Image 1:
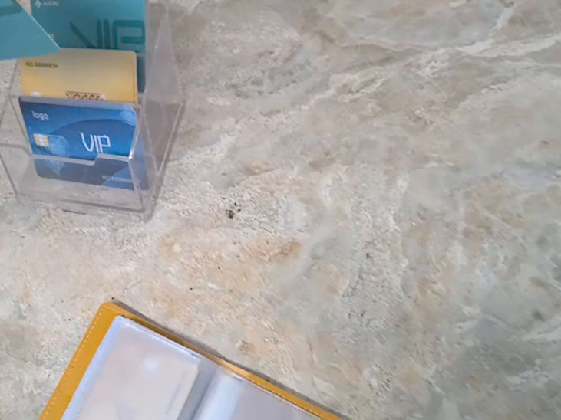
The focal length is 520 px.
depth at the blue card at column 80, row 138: 333 millimetres
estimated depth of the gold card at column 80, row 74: 332 millimetres
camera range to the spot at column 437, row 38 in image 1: 391 millimetres
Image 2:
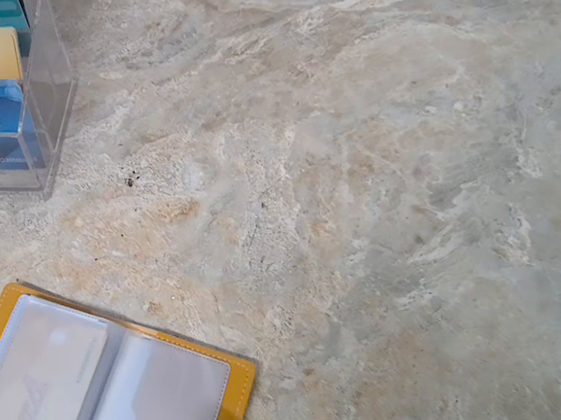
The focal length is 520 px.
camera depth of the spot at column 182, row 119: 352 millimetres
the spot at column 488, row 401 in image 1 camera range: 279 millimetres
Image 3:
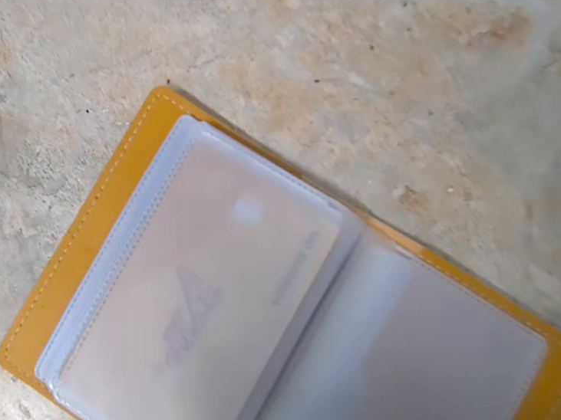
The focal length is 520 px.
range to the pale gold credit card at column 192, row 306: 161 millimetres
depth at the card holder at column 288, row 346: 164 millimetres
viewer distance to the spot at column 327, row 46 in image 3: 190 millimetres
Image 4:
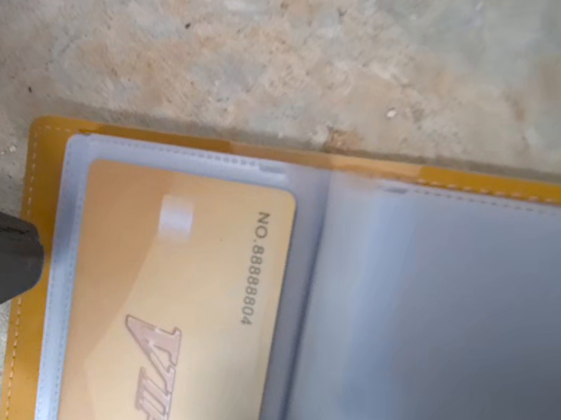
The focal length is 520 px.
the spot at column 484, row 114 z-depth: 123 millimetres
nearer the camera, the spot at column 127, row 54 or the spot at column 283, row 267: the spot at column 283, row 267
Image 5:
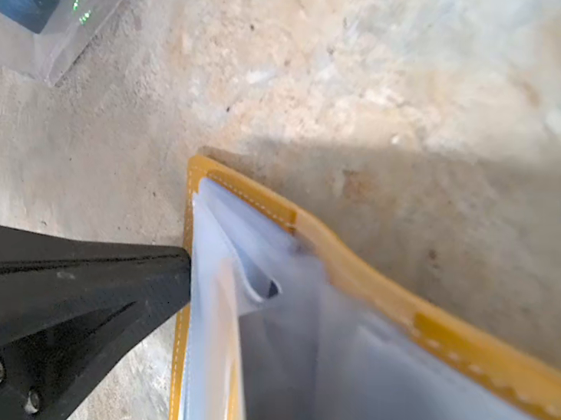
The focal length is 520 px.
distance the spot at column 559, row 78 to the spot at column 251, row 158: 74 millimetres
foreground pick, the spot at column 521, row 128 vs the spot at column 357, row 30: the spot at column 521, row 128
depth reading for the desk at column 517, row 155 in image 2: 333 millimetres
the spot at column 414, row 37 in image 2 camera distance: 375 millimetres
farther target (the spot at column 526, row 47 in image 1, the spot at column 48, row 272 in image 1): the spot at column 526, row 47 in image 1
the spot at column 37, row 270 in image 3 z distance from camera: 170 millimetres
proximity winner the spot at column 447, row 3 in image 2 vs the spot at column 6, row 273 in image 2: the spot at column 6, row 273 in image 2
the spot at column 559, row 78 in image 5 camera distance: 88 millimetres
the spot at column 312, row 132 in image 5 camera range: 126 millimetres
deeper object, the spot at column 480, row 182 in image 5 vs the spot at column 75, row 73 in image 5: the spot at column 75, row 73 in image 5
